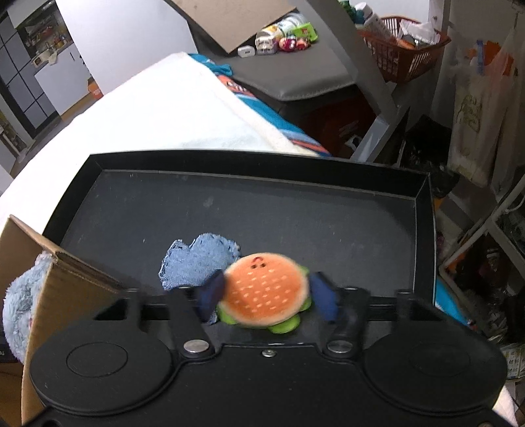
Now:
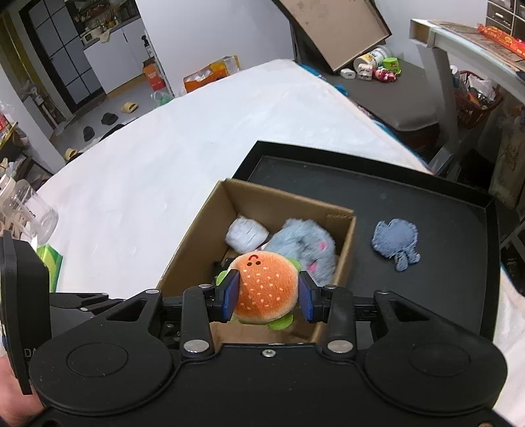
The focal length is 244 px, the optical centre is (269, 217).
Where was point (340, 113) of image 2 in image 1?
[201, 97]
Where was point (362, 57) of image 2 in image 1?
[264, 30]
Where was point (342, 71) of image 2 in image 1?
[238, 50]
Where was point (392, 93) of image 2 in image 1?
[299, 61]
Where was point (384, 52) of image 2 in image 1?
[296, 20]
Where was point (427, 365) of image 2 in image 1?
on the gripper
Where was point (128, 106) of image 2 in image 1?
hidden
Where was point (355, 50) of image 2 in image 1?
[259, 24]
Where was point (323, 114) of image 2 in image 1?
[181, 104]
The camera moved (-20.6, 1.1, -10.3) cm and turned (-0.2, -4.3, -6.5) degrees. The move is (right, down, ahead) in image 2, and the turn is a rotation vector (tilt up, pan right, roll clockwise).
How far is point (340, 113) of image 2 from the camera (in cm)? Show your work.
Match in image 1: (201, 97)
Lens distortion: too large to triangulate
Estimated depth ≈ 45.3 cm
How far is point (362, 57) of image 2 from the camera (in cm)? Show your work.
Match in image 1: (264, 30)
Lens distortion: too large to triangulate
Estimated depth ≈ 59.2 cm
